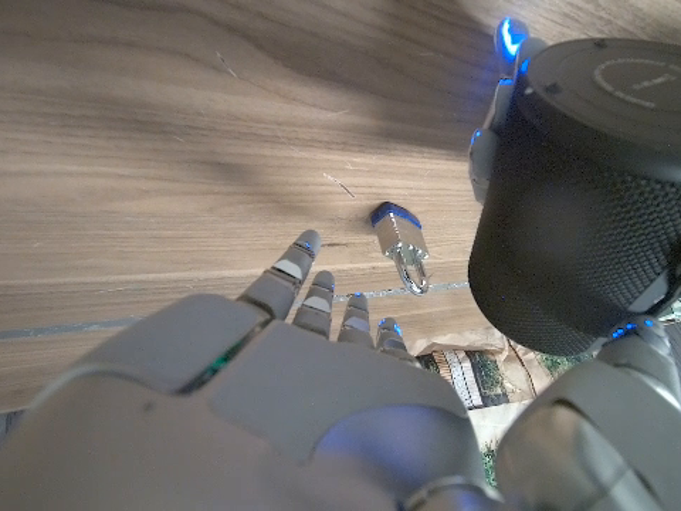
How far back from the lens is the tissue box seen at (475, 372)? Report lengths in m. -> 0.679
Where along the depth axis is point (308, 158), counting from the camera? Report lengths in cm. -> 22.1
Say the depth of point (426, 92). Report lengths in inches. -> 7.6
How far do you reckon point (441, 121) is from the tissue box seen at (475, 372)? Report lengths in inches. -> 24.5
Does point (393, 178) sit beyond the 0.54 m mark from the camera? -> nope
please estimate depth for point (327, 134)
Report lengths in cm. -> 20.7
